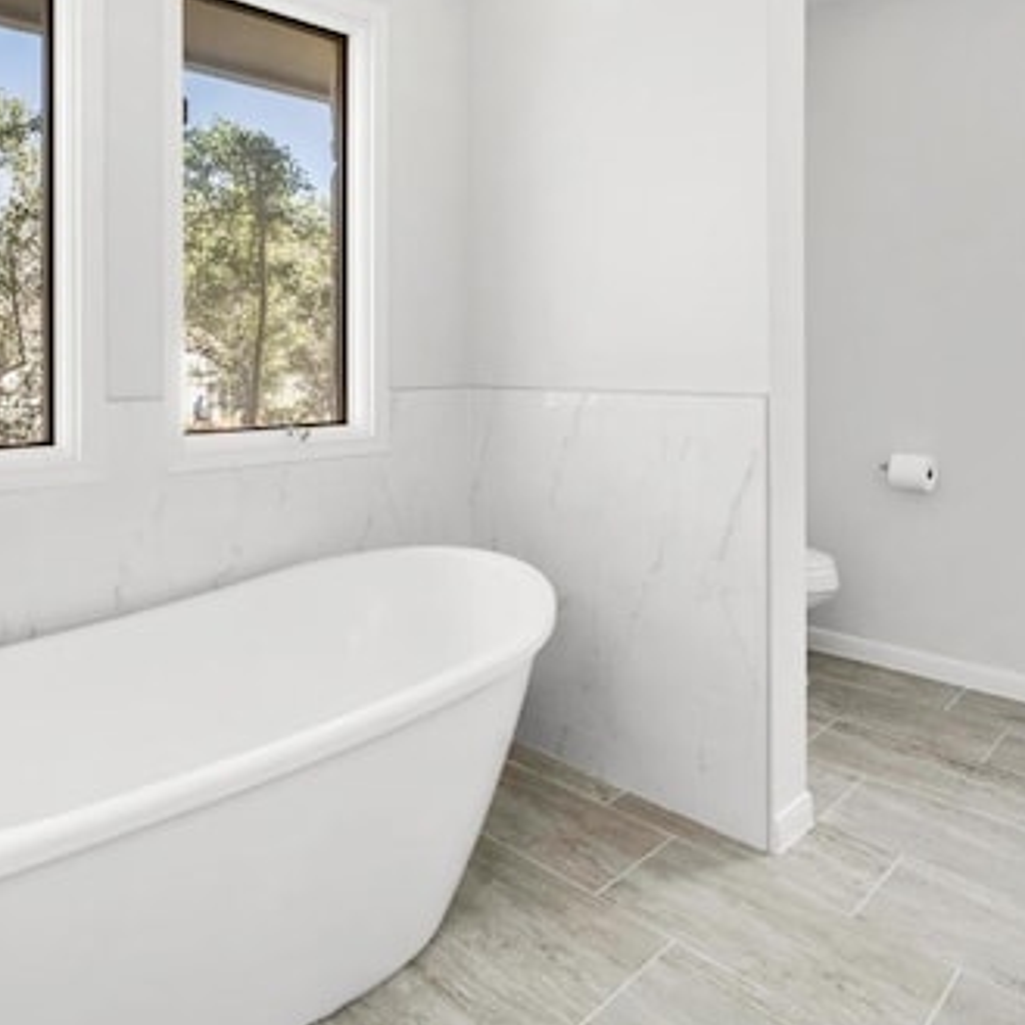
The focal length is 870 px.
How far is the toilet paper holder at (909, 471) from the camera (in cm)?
309.4
